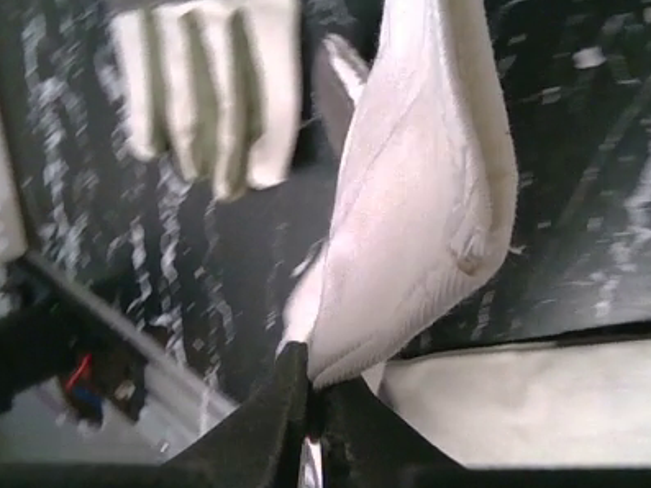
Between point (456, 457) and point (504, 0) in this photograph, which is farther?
point (456, 457)

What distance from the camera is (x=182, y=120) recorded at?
1.137 ft

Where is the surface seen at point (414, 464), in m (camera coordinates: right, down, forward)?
(0.011, 0.027, 0.077)

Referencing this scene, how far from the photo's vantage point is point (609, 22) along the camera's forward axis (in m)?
0.208

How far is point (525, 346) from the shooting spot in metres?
0.256

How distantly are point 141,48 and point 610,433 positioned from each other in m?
0.299

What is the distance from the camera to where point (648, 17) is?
0.655 feet

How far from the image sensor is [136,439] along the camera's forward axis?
519mm

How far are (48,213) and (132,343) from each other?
127 millimetres

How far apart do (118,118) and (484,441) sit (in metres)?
0.291

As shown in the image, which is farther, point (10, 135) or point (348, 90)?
point (10, 135)

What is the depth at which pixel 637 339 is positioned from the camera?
0.220 meters

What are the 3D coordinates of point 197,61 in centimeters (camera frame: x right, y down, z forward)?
(-6.4, -9.2, 32.7)

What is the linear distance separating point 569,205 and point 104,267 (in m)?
0.351

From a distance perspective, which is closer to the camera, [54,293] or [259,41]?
[259,41]

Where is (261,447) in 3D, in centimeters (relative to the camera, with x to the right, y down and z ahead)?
(-0.8, 2.6, 8.2)

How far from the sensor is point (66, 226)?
19.51 inches

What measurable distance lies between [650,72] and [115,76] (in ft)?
0.998

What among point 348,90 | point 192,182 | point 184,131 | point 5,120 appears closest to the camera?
point 348,90

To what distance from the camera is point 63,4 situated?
413mm

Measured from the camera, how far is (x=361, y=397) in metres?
0.103

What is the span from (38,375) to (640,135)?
45.3 cm

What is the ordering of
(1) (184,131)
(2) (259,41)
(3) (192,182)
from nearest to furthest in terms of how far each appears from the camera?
(2) (259,41) → (1) (184,131) → (3) (192,182)
